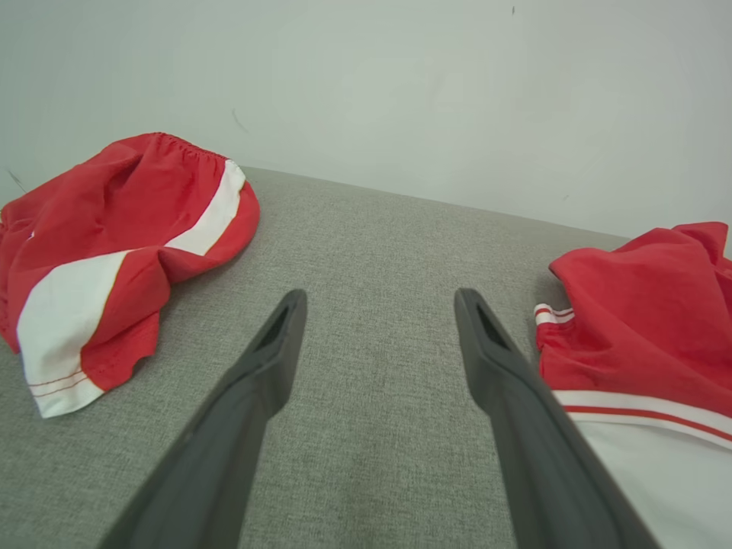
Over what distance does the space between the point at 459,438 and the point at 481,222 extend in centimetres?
27.3

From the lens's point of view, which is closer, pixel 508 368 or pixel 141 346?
pixel 508 368

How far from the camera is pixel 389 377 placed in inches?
8.28

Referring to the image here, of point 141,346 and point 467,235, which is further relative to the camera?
point 467,235

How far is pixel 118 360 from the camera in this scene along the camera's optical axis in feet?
0.629

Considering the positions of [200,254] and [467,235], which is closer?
[200,254]

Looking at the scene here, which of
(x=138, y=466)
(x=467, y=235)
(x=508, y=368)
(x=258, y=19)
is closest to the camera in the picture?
(x=508, y=368)

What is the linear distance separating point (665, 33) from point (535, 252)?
1.396 ft

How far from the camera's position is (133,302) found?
19.2cm

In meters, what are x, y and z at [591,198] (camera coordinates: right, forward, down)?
(0.377, 0.608, -0.127)

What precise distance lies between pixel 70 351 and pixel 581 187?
2.218 ft

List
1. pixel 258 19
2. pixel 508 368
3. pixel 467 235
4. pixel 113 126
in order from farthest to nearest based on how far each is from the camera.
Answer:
1. pixel 113 126
2. pixel 258 19
3. pixel 467 235
4. pixel 508 368

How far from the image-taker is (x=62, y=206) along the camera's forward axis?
0.730ft

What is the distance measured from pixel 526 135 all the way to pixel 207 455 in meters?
0.624

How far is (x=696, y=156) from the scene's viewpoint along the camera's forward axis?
0.559 meters

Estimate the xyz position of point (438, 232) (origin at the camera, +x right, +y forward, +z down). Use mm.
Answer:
(69, 357, -41)

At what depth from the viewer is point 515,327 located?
0.253m

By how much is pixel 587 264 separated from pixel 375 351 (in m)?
0.167

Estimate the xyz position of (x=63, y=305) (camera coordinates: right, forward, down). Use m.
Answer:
(-0.145, 0.178, 0.015)

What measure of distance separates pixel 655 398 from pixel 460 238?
201mm

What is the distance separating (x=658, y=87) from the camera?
517mm

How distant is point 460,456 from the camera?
182 mm

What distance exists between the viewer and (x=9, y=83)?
23.09 inches
